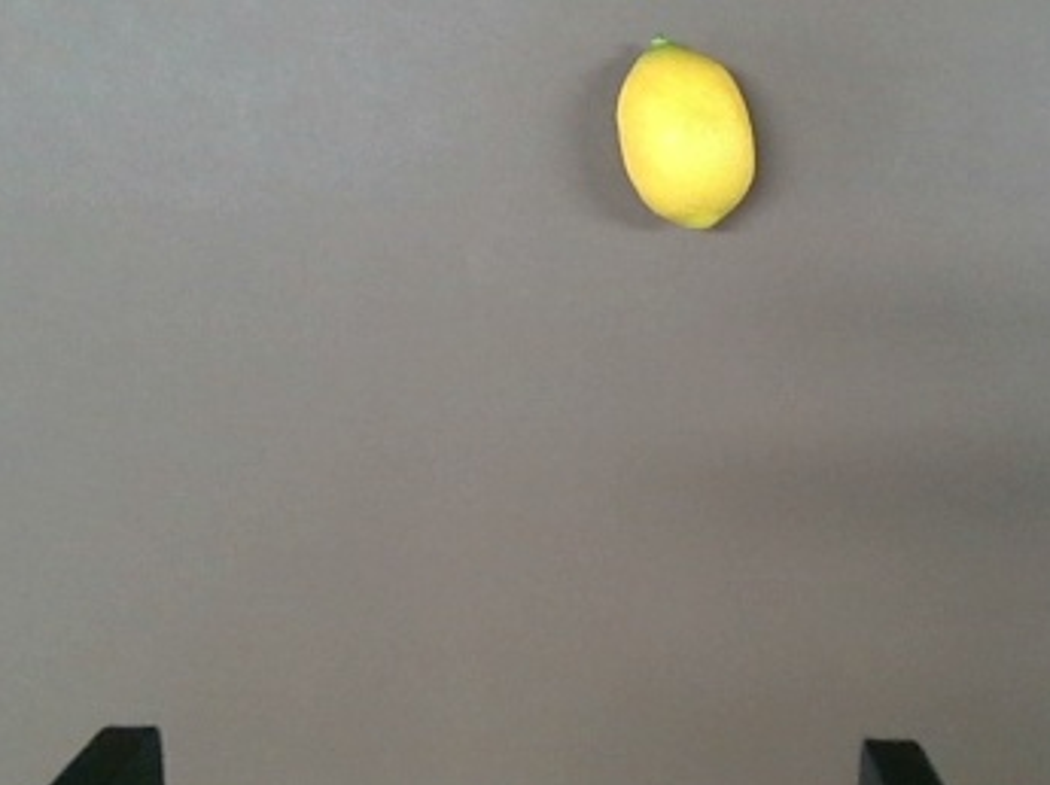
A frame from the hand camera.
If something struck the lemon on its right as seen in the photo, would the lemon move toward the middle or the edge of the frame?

The middle.

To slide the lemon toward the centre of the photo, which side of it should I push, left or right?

Right.

